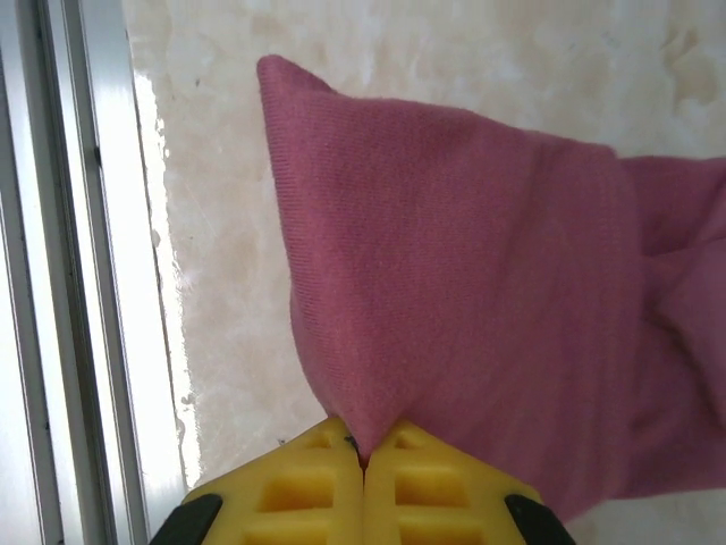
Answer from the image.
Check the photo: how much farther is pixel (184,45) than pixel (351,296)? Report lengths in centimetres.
13.1
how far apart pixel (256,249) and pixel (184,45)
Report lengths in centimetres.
10.2
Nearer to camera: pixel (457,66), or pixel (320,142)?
pixel (320,142)
